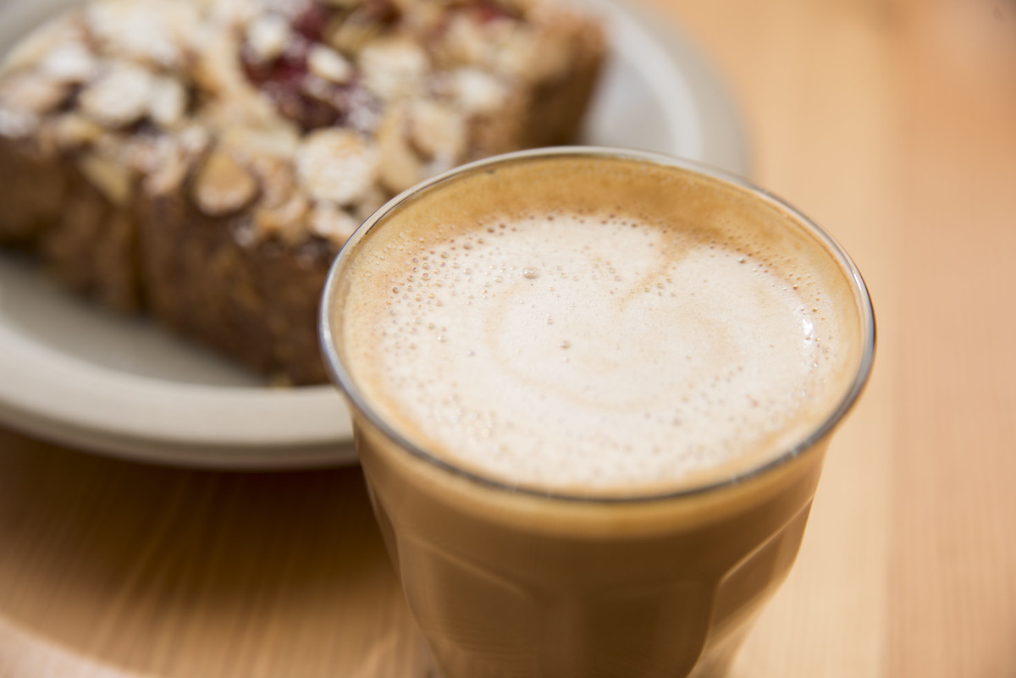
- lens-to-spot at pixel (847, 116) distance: 40.0 cm
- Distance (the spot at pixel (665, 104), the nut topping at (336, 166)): 9.5 cm
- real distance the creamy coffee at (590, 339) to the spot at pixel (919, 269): 15.9 cm
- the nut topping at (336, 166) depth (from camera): 31.3 cm
